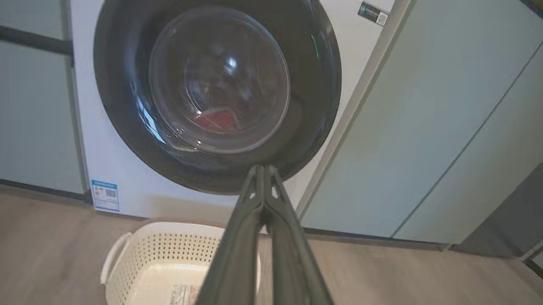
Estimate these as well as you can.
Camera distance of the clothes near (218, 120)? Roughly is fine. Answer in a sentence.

From the viewpoint of this photo, the clothes near (218, 120) are 53 cm away.

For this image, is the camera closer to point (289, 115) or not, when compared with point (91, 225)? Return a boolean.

True

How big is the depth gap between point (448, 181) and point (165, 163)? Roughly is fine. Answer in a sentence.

Point (448, 181) is more remote from the camera than point (165, 163) by 19 cm.

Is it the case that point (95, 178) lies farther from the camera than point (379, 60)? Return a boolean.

True

